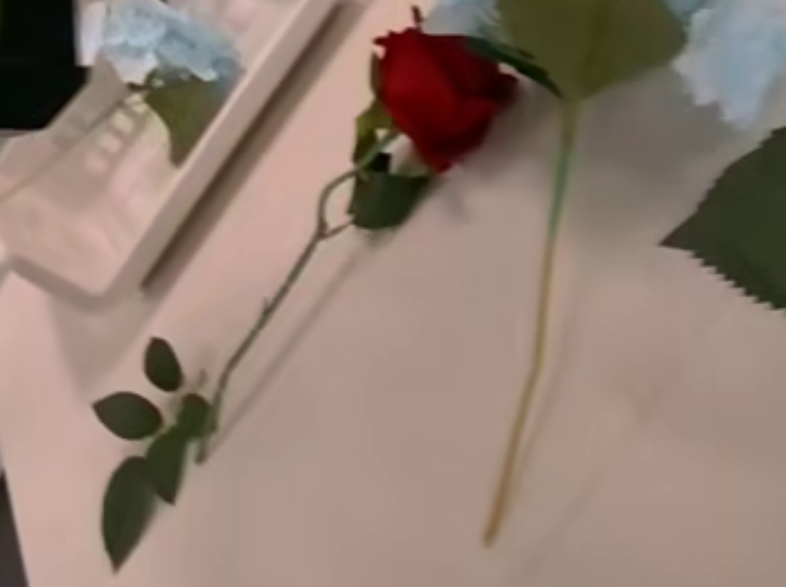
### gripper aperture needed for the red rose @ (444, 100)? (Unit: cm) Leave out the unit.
7.1

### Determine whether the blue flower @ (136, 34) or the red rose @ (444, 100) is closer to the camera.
red rose

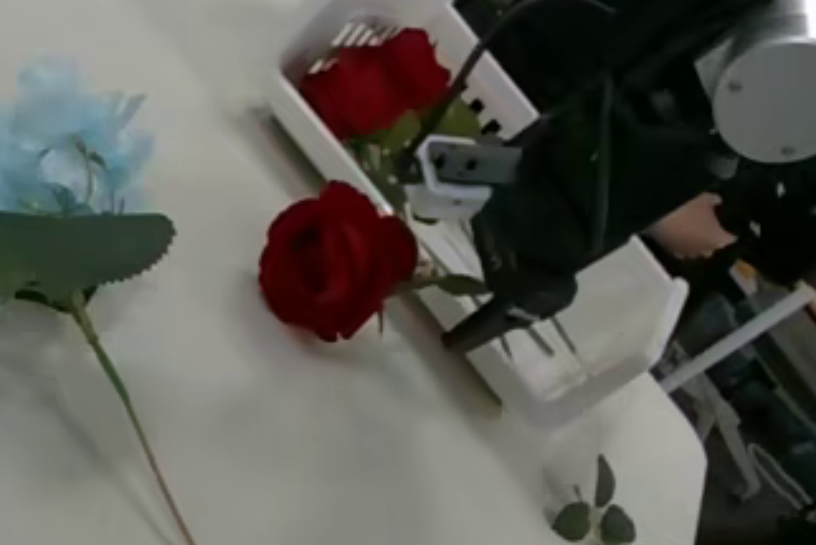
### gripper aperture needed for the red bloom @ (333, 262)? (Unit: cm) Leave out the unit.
8.2

